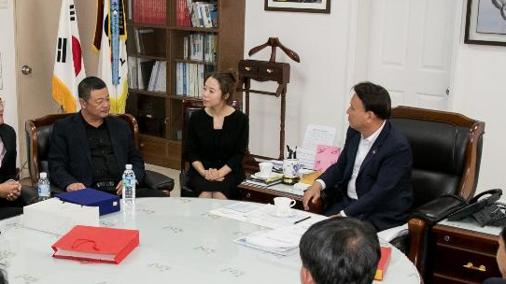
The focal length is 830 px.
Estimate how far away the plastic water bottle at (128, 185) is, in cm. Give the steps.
Edge pixels: (130, 164), (127, 201)
Actual span: about 19.7 cm
Apparent span = sqrt((130 - 127)^2 + (201 - 164)^2) = 37 px
Depth = focal length * actual span / apparent span = 830 * 19.7 / 37 = 441.9 cm
